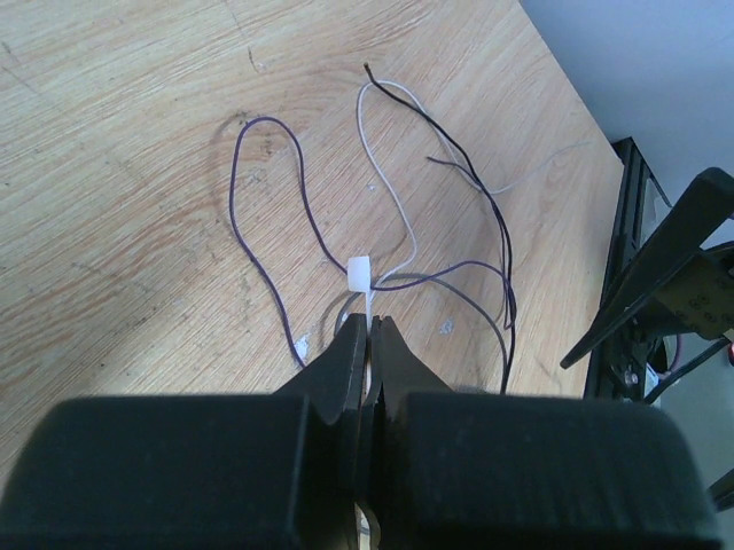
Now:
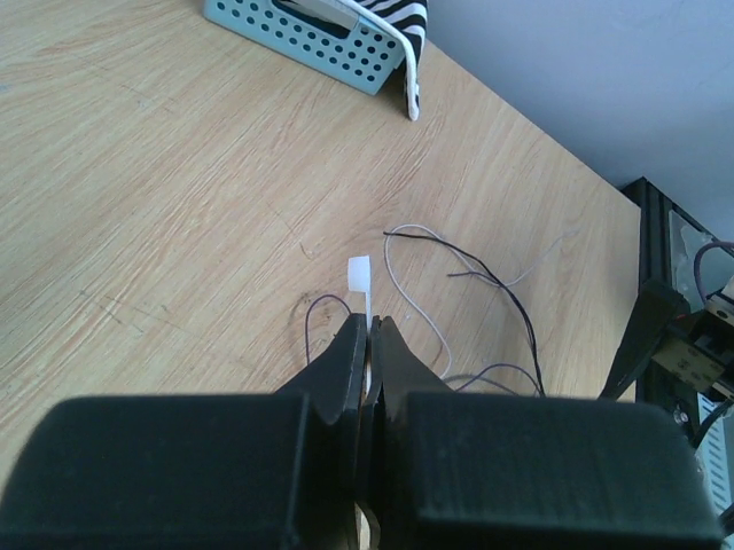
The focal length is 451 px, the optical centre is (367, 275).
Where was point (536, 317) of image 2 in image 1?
[512, 237]
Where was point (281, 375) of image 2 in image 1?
[186, 205]
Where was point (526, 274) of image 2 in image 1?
[510, 188]
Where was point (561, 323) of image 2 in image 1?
[535, 252]
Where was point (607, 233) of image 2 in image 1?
[592, 177]
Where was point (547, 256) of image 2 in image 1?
[533, 178]
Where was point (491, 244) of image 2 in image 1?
[479, 143]
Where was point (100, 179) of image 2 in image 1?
out of view
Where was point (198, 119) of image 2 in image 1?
out of view
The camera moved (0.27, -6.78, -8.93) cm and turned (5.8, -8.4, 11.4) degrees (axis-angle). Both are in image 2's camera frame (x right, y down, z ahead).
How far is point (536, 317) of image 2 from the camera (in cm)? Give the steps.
In image 1: (512, 237)
Lens distortion: small
With the camera's turn undone = (512, 237) rotated by (-5.8, 8.4, -11.4) degrees = (581, 245)
Disparity in y = 245 - 317 = -72 px
Pixels from centre = 245 - 275 = -30 px
Depth = (focal length * move down - pixels from centre * move ahead) / disparity = (451 * (-6.78) - (-30) * (-8.93)) / (-72) = (-3057.78 - 267.9) / (-72) = -3325.68 / (-72) = 46.2 cm
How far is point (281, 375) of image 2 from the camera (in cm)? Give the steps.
In image 1: (186, 205)
Lens distortion: small
With the camera's turn undone = (186, 205) rotated by (-5.8, 8.4, -11.4) degrees = (254, 282)
Disparity in y = 282 - 375 = -93 px
Pixels from centre = 282 - 275 = 7 px
Depth = (focal length * move down - pixels from centre * move ahead) / disparity = (451 * (-6.78) - 7 * (-8.93)) / (-93) = (-3057.78 - (-62.51)) / (-93) = -2995.27 / (-93) = 32.2 cm
